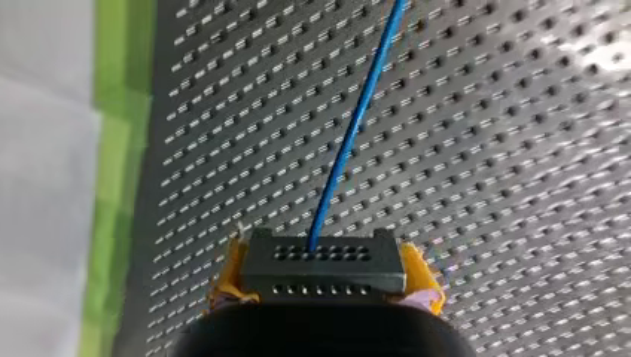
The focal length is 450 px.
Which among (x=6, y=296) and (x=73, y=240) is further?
(x=6, y=296)

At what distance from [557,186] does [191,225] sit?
0.304m

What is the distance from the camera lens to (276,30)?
1.074 ft

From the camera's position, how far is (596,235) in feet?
1.123

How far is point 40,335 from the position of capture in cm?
50.4

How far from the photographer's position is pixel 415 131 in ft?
1.106

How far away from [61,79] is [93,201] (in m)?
0.111

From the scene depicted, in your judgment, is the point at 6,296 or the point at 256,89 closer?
the point at 256,89

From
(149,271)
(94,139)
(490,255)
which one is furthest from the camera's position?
(149,271)

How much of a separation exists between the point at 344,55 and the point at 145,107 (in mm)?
171

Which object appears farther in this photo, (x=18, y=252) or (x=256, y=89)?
(x=18, y=252)

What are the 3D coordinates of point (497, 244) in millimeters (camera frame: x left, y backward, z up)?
(-144, -360, -43)

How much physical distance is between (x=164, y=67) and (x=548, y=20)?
0.913 feet

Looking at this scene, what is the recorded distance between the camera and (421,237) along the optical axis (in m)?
0.369

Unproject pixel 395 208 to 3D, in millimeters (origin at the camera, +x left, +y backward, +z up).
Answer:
(-63, -364, -15)

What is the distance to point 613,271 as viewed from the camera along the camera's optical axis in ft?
1.160

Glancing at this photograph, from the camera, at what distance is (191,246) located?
41.6 cm

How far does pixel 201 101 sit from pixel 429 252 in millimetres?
223

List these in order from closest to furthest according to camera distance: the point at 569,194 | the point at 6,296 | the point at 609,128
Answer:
the point at 609,128 < the point at 569,194 < the point at 6,296

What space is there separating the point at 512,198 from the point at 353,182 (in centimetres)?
12.2

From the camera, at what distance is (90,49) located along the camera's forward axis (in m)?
0.361

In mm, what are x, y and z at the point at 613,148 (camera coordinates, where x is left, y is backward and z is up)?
(-208, -316, 30)

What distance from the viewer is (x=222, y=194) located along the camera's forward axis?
0.389 metres
